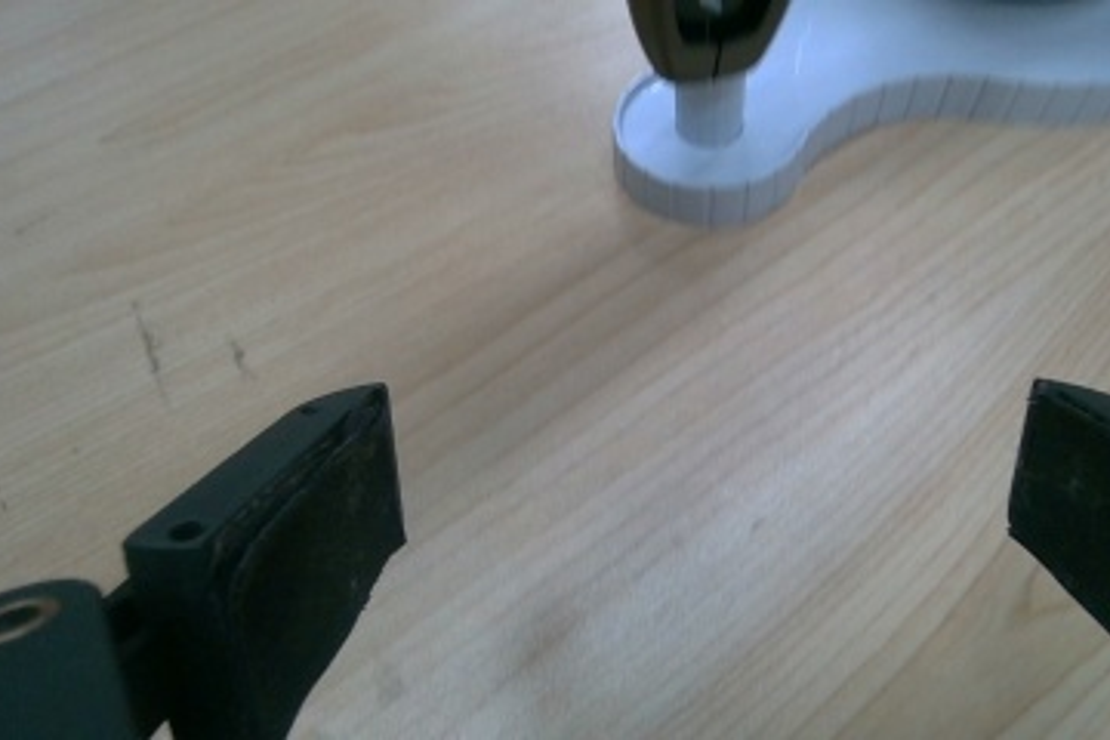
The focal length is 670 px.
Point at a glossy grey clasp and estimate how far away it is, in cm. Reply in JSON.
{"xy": [707, 38], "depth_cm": 14.7}
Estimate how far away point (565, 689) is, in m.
0.14
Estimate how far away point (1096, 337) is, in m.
0.17
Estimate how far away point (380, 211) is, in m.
0.21
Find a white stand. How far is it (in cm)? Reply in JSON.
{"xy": [1062, 63], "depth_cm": 20.3}
